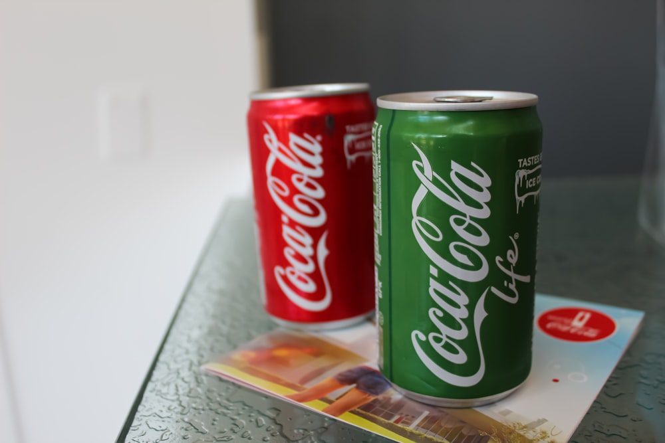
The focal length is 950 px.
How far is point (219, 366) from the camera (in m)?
0.382
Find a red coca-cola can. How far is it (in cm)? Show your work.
Location: (313, 202)
Endpoints: (309, 85), (319, 328)
Apparent size = √((319 - 309)² + (328 - 85)²) = 243 px
Real size ≈ 10.1 cm
Distance = focal length · real size / apparent size = 950 · 10.1 / 243 = 39.5 cm
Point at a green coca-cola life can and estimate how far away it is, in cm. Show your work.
Location: (455, 242)
Endpoints: (455, 406), (457, 90)
Apparent size = √((457 - 455)² + (406 - 90)²) = 316 px
Real size ≈ 10.9 cm
Distance = focal length · real size / apparent size = 950 · 10.9 / 316 = 32.8 cm
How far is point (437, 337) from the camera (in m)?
0.333
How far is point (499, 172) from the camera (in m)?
0.317
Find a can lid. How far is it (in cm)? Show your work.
Location: (457, 100)
Endpoints: (376, 101), (537, 99)
Apparent size = √((537 - 376)² + (101 - 99)²) = 161 px
Real size ≈ 5.5 cm
Distance = focal length · real size / apparent size = 950 · 5.5 / 161 = 32.5 cm
